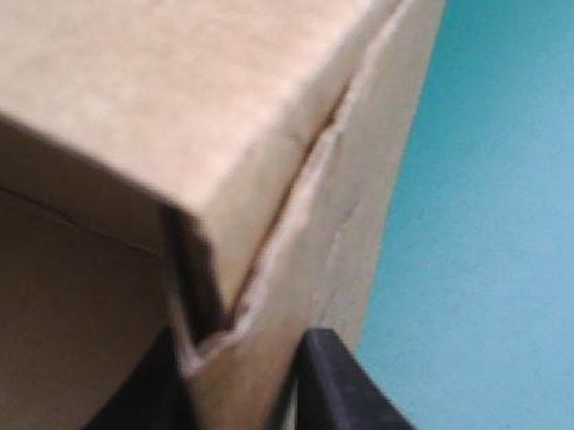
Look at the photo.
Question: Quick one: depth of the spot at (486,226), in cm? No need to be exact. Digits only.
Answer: 29

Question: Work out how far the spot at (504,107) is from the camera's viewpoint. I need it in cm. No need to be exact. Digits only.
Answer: 33

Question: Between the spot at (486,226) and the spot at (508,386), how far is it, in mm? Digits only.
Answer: 68

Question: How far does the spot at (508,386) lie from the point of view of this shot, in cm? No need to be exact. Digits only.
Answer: 26

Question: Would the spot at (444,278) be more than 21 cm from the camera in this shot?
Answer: yes

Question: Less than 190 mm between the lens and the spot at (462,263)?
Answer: no

